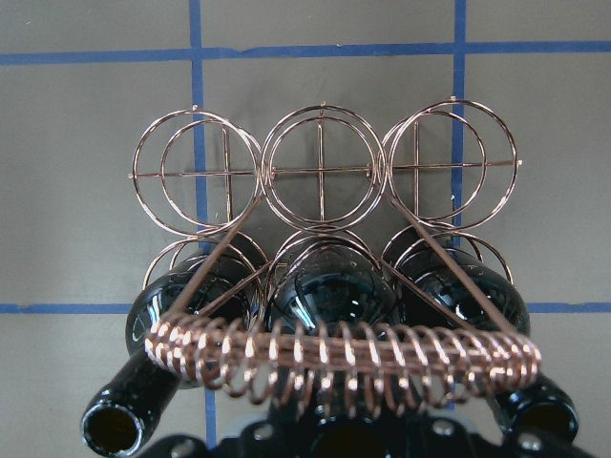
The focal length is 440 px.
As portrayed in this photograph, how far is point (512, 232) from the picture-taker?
1.359 ft

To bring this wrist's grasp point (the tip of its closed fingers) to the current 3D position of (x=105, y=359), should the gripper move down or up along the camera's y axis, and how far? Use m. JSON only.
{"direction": "down", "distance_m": 0.074}

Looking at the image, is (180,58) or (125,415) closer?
(125,415)

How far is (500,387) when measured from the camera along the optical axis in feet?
0.34

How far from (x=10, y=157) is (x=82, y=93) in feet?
0.31

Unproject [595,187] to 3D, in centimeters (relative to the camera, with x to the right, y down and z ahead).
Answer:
(26.3, -3.6, 40.6)

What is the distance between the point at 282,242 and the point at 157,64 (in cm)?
20.0

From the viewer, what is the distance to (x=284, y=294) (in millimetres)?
206

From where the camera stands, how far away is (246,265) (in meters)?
0.33

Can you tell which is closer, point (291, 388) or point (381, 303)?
point (291, 388)

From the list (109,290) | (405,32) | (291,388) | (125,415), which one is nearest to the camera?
(291,388)

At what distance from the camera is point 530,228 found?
413 mm

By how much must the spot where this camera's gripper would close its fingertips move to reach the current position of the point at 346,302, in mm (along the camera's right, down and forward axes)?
(4, -27, 31)

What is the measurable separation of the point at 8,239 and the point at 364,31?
0.39 meters

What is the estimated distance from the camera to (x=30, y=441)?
0.46 meters

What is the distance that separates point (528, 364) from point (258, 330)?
64mm

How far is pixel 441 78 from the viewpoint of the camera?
1.304 feet

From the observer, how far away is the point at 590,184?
0.41 m

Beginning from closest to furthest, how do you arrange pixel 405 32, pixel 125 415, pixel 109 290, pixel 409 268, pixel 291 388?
pixel 291 388, pixel 125 415, pixel 409 268, pixel 405 32, pixel 109 290

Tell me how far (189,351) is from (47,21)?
1.402 feet

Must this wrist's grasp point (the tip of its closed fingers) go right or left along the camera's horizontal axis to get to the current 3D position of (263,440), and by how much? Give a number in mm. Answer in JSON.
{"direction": "left", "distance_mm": 23}

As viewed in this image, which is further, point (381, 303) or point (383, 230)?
point (383, 230)

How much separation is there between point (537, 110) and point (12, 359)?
0.56 meters

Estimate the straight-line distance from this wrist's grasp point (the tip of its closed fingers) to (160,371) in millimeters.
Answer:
86

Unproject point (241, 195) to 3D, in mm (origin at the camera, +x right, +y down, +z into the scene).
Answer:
(-66, -29, 417)

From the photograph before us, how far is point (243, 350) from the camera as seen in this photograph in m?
0.10

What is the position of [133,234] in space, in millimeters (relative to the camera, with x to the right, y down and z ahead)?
(-172, 8, 425)
